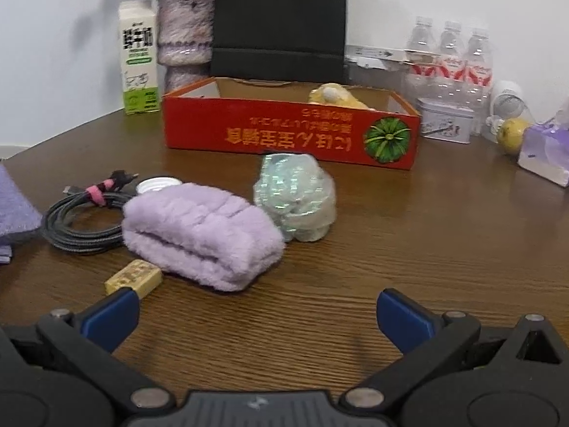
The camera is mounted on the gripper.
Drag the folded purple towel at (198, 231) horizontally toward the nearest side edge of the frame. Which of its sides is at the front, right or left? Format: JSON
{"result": "left"}
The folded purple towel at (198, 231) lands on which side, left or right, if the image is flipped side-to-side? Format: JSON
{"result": "right"}
